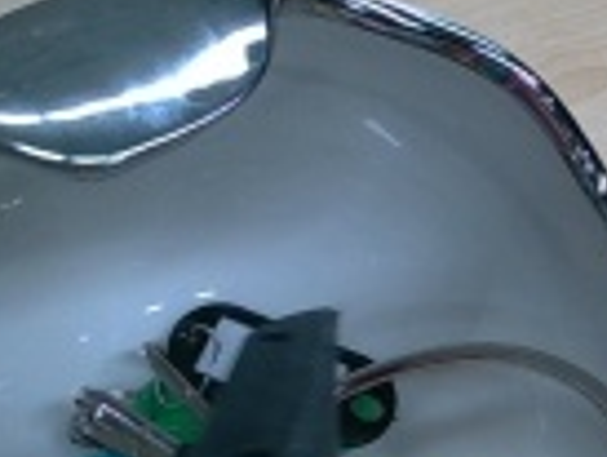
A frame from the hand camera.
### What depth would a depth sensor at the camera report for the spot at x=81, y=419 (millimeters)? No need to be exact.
175 mm.

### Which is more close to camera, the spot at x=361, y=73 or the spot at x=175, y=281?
The spot at x=361, y=73.

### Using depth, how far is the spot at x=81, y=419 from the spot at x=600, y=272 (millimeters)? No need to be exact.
95 mm.

